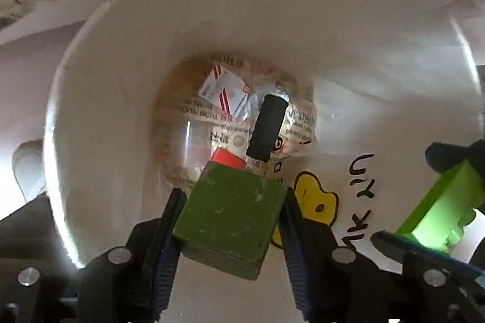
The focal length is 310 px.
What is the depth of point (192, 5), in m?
0.16
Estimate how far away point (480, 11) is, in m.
0.12
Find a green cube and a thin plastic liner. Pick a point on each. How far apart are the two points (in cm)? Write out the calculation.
Green cube: pixel (227, 222), depth ≈ 9.1 cm
Thin plastic liner: pixel (361, 22), depth ≈ 19.8 cm
Offset in the image plane ≈ 13.7 cm
Depth offset = 19.8 - 9.1 = 10.7 cm
Total distance = √(offset in the image plane² + depth offset²) = √(13.7² + 10.7²) = 17.4 cm
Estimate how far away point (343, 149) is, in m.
0.30
